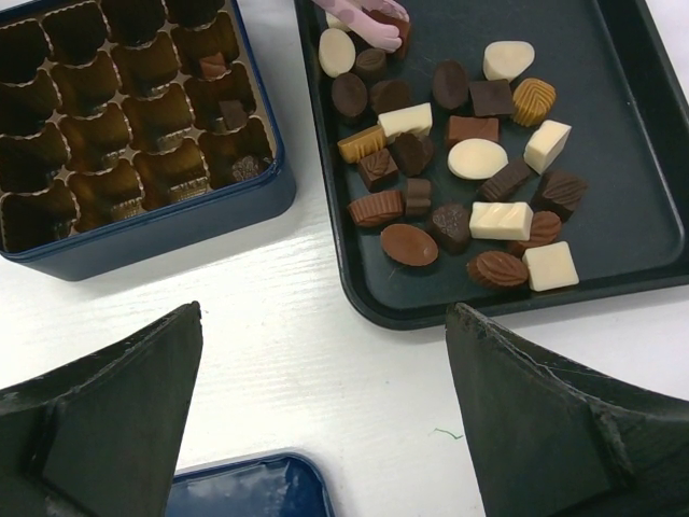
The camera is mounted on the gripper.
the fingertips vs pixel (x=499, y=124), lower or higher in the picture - lower
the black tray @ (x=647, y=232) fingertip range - 26.6 centimeters
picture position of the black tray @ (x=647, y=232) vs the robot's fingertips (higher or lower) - higher
